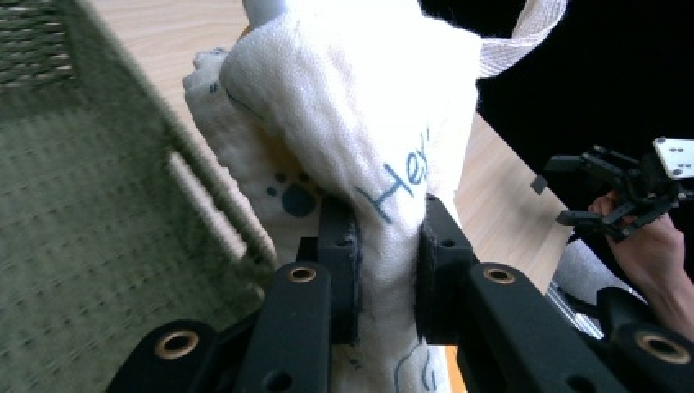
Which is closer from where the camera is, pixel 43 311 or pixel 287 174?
pixel 287 174

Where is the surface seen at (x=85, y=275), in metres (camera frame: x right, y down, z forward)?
(-0.178, 0.054, 0.241)

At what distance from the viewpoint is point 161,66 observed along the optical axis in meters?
0.37

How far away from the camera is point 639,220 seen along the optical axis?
406 millimetres

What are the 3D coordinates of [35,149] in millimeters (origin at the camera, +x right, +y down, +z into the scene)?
(-236, -36, 266)

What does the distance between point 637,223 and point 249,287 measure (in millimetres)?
434

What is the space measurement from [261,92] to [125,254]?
235 mm

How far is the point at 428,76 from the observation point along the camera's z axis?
0.297ft

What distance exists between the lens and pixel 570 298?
1.42 metres

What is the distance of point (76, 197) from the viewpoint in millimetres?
262

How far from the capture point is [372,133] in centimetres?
8.1

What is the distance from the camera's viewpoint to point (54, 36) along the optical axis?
266 mm

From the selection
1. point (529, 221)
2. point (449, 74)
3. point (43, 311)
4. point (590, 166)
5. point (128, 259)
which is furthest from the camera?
point (529, 221)

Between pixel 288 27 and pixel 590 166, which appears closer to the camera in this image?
pixel 288 27

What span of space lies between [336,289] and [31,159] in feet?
0.99

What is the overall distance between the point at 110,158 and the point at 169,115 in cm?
13.0

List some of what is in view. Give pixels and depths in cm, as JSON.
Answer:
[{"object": "basket", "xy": [74, 213], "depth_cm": 25.7}, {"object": "white cloth bag", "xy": [369, 148], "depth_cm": 8.1}]

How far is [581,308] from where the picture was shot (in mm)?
1412
